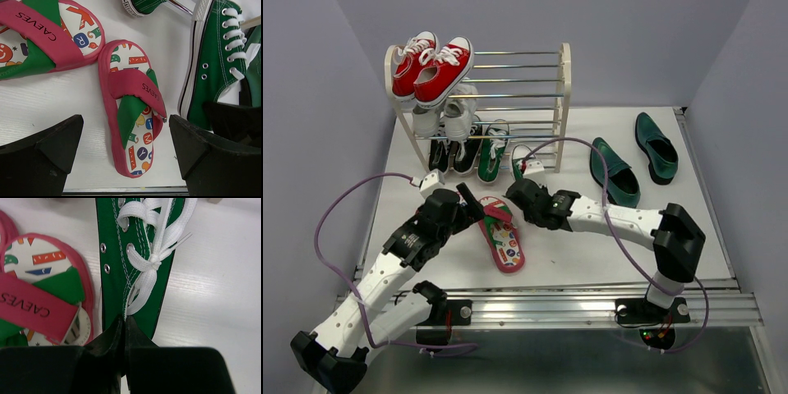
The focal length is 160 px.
### Camera distance of the point at 106,263? Answer in a sentence.
The camera sees the point at 106,263 at a depth of 13.6 centimetres.

### Which lies at a shorter distance from the camera: the green sneaker at 112,247 or the point at 92,333? Answer in a sentence.
Weighing the green sneaker at 112,247 against the point at 92,333 for camera distance, the nearer is the green sneaker at 112,247.

### How far is the point at 109,227 from me, looking through this camera? Answer in a sentence.
The z-distance from the camera to the point at 109,227 is 12.4 centimetres.

### Give me the range from the camera to the point at 22,219. Answer in a sentence.
Measured from the camera, the point at 22,219 is 24.5 centimetres away.

### Range to the point at 253,305? Answer in a sentence.
In camera coordinates, the point at 253,305 has a depth of 25.6 centimetres.

### The point at 250,380: more than 40 centimetres from the lens or not? Return a boolean.
False

### Quick check: how far is the green sneaker at 112,247 from the point at 253,305? Answer in a sentence.
The straight-line distance between the green sneaker at 112,247 and the point at 253,305 is 25.2 centimetres.

